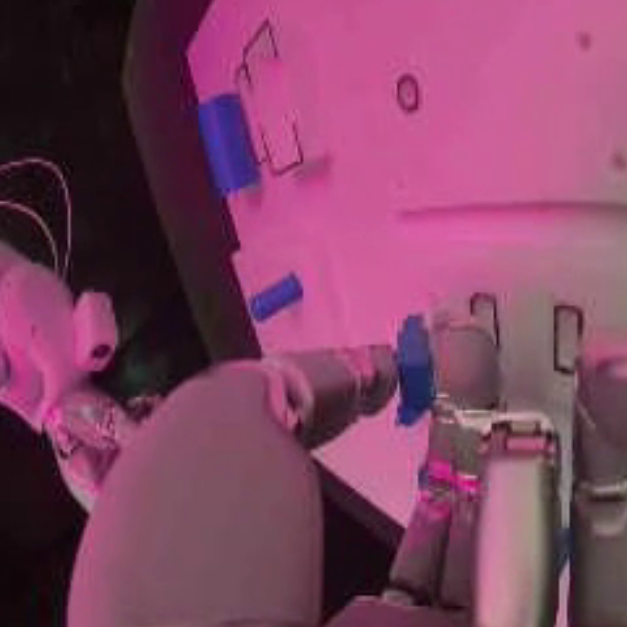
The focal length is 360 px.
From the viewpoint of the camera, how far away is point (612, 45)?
71 millimetres

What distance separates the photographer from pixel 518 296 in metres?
0.128

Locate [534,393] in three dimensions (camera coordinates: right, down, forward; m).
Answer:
(0.095, 0.025, 0.132)

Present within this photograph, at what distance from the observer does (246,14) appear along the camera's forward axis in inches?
8.77

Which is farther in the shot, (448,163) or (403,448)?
(403,448)

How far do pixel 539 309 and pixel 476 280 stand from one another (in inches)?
1.19

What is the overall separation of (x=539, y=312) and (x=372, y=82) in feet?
0.362

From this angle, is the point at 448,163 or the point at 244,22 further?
the point at 244,22

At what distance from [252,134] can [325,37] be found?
100 millimetres

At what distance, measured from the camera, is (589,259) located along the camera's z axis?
9.9 centimetres

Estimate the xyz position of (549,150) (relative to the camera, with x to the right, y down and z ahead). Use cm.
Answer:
(7.5, -4.7, 9.9)

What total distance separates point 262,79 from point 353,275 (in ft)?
0.371

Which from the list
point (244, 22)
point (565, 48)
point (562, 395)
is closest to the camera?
point (565, 48)

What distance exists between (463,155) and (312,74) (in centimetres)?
10.1

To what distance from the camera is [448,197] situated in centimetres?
14.1

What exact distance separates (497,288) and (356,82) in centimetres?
10.3

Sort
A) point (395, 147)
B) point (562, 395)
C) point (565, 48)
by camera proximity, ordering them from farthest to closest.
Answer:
point (395, 147), point (562, 395), point (565, 48)

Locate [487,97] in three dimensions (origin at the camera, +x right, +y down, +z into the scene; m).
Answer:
(0.059, -0.064, 0.112)

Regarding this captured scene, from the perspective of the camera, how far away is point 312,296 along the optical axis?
27.1 cm

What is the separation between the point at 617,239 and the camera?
0.088 metres

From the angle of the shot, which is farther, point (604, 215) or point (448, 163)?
point (448, 163)

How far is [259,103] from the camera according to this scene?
21.8 centimetres

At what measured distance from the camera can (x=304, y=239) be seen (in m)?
0.258
